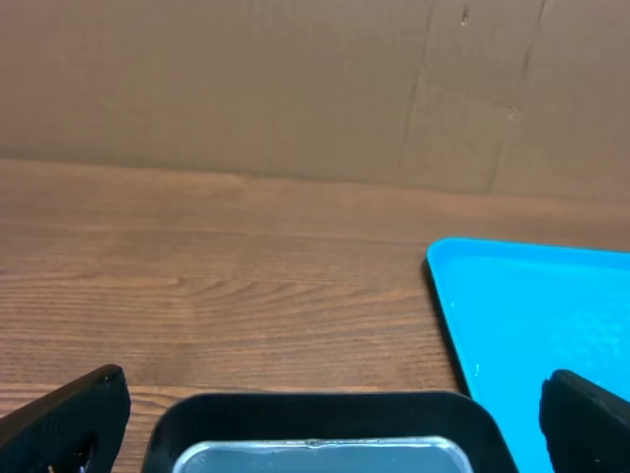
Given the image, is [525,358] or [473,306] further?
[473,306]

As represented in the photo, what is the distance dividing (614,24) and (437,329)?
477mm

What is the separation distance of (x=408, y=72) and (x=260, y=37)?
19.3cm

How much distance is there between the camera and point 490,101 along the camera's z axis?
570mm

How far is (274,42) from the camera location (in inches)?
20.95

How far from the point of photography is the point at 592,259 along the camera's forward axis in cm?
46.3

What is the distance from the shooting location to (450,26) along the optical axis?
524 mm

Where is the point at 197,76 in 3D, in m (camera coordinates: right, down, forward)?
(-0.149, -0.203, 0.551)

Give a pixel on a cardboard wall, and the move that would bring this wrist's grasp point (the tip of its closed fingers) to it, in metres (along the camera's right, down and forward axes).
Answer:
[310, 79], offset (-0.009, -0.237, 0.459)

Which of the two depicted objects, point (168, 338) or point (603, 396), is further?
point (168, 338)

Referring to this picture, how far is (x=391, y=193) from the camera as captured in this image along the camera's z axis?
1.958 feet

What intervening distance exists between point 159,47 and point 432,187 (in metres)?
0.411

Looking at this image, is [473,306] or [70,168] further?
[70,168]

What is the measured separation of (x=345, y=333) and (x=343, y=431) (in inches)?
4.02

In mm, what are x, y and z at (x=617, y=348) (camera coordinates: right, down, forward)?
(259, 96, 350)

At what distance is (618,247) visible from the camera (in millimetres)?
513

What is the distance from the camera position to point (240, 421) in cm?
24.4

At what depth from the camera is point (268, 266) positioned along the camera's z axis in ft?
1.381
